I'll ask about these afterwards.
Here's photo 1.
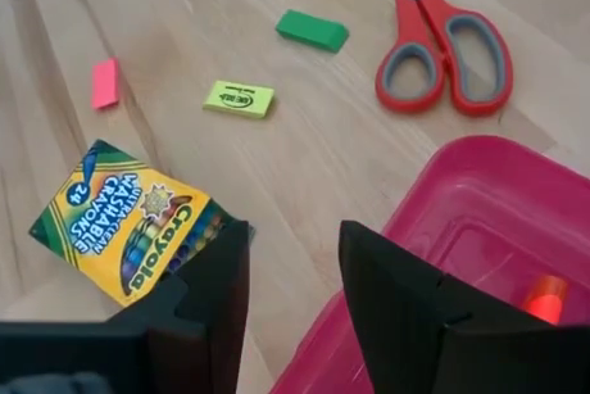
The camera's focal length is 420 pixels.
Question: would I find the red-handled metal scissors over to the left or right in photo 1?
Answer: Right

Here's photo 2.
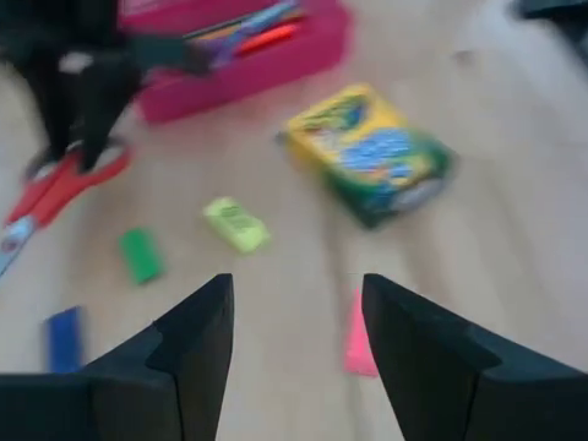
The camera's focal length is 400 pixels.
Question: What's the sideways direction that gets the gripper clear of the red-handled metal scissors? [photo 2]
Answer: Right

